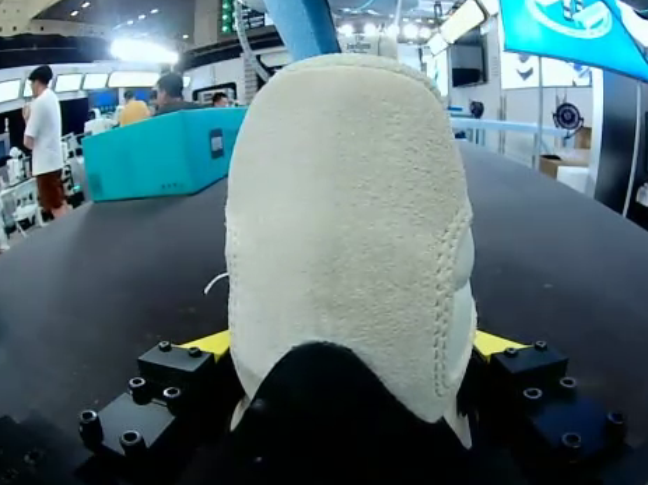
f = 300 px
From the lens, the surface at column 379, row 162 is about 2.5 inches away.
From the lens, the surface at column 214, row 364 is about 3.3 inches away.
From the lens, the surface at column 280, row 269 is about 2.7 inches away.
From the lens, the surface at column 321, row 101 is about 2.5 inches away.
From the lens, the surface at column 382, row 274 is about 2.5 inches away.
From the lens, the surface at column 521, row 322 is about 5.6 inches away.
